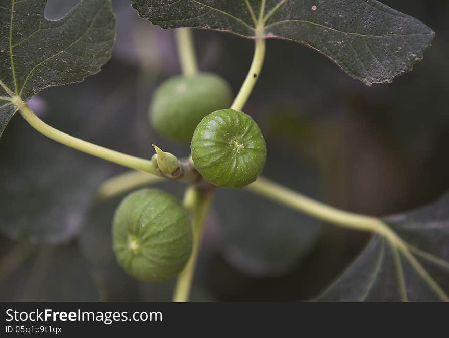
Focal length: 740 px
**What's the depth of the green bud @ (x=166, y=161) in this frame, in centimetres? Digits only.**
22

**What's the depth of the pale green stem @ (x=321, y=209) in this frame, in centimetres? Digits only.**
27

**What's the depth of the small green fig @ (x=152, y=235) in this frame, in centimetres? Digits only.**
23

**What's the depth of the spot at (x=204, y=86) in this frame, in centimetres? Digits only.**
28

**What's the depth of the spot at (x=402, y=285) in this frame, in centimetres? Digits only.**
27

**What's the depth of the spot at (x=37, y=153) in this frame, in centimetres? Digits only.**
32

